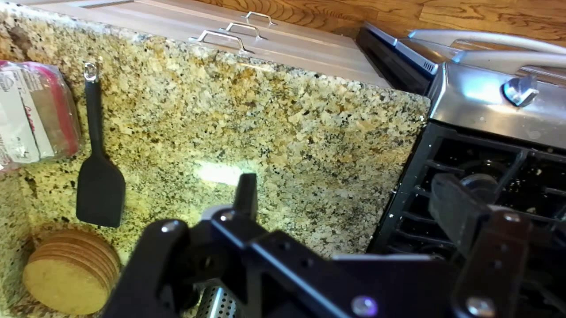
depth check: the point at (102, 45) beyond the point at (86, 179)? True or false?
false
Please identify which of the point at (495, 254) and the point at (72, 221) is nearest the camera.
the point at (495, 254)
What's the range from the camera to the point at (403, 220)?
64.5 centimeters
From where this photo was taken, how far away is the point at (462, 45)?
82.7 centimeters
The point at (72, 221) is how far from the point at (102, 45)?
41.5 centimeters
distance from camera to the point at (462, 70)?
55.1 centimeters
